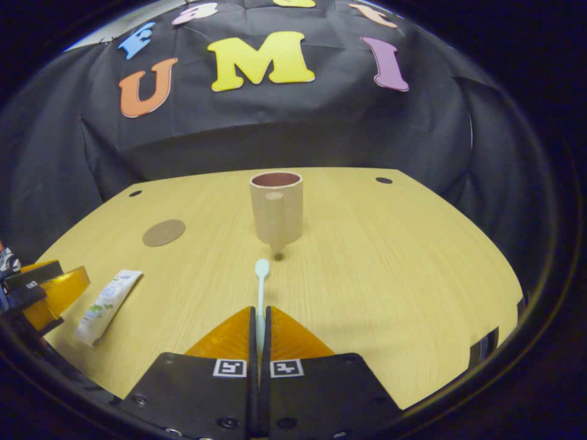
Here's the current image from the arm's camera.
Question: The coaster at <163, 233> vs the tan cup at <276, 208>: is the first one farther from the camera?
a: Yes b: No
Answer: a

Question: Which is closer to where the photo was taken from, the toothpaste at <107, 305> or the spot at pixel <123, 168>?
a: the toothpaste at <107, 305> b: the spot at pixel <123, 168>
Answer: a

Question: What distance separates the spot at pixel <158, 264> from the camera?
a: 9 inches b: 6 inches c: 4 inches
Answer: a

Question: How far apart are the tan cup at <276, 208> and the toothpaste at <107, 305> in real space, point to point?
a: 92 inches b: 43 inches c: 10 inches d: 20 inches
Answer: c

